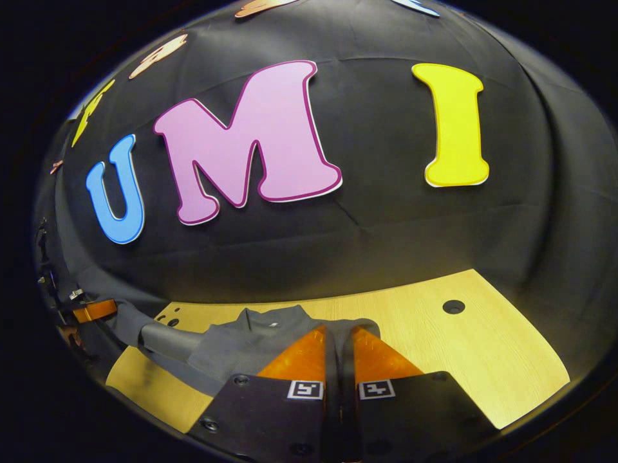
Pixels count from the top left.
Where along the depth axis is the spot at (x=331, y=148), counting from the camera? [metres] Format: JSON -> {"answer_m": 0.314}
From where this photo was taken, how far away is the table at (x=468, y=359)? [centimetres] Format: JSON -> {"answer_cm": 20.1}
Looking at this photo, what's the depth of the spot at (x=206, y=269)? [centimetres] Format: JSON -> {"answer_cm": 47.7}
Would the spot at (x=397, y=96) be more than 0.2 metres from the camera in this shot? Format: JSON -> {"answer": true}
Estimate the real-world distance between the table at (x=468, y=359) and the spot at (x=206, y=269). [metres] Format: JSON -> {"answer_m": 0.612}
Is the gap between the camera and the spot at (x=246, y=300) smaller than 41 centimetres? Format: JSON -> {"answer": false}
